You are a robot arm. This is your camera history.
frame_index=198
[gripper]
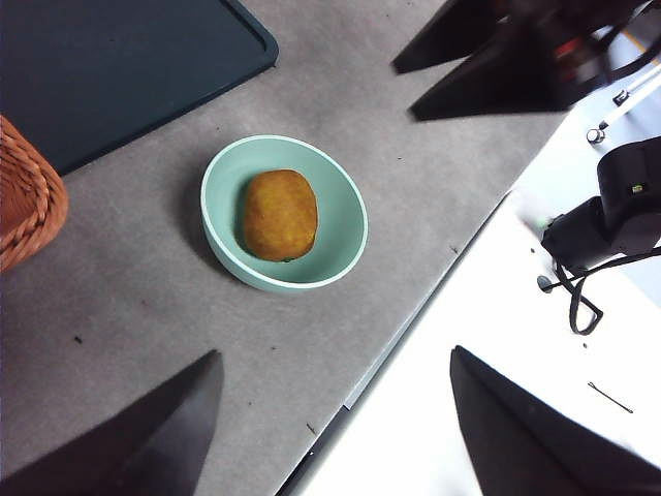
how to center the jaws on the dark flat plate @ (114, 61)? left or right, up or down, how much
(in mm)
178 millimeters to the left and 79 millimeters up.
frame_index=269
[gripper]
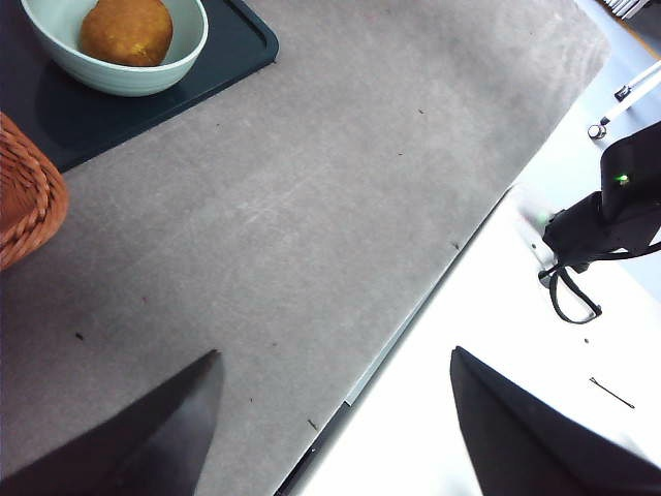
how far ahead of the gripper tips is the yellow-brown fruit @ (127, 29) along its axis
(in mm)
264 millimeters more.
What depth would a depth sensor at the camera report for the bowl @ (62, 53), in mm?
The camera is 304 millimeters from the bowl @ (62, 53).
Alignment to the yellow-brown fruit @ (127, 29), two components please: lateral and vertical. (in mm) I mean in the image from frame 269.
151 millimeters to the left and 100 millimeters up, roughly.
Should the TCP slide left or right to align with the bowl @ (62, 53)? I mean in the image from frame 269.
Left, as far as I can tell.
